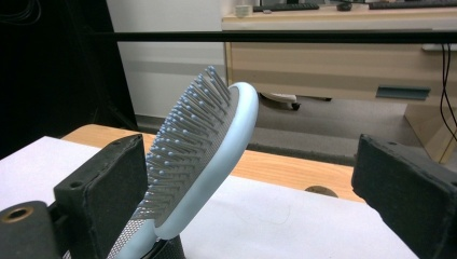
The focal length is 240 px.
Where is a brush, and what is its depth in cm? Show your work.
Position in the image: (198, 146)
Endpoints: (150, 152), (215, 189)
Span in pixels = sqrt((215 - 150)^2 + (189 - 152)^2) = 75 px
Physical span ≈ 4.1 cm
Depth = focal length * physical span / span in pixels = 240 * 4.1 / 75 = 13.1 cm
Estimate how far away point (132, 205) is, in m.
0.08
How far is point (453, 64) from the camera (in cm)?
99.9
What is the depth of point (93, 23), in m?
1.26
